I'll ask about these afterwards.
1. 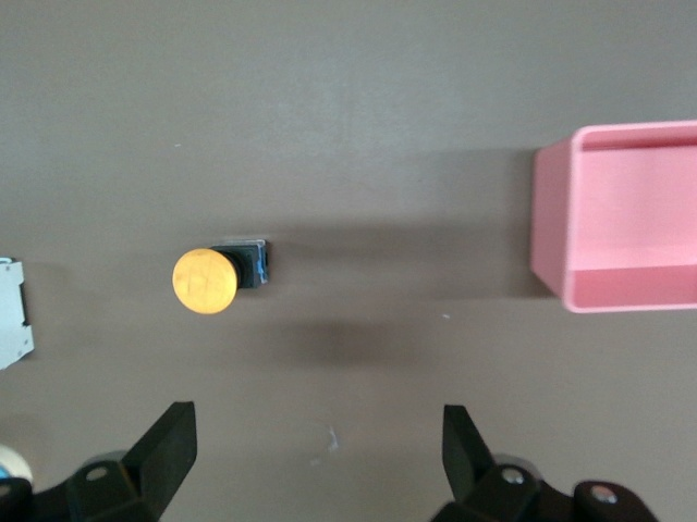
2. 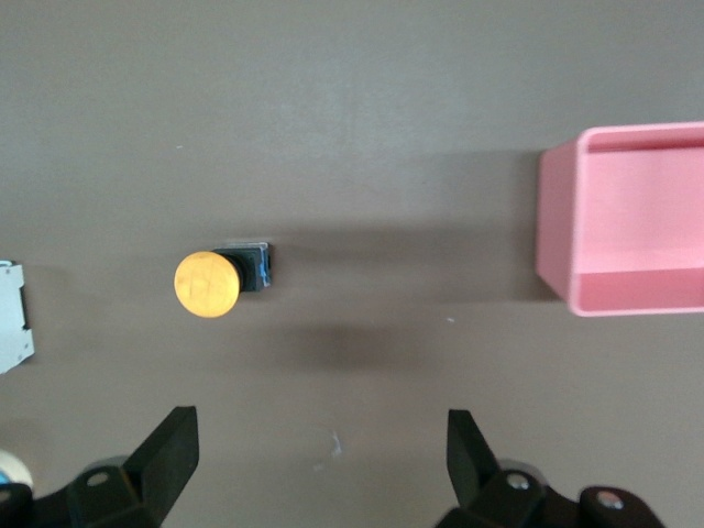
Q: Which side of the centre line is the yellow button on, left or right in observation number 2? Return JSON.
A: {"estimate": "left"}
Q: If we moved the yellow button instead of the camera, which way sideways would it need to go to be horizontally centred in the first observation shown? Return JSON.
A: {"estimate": "right"}
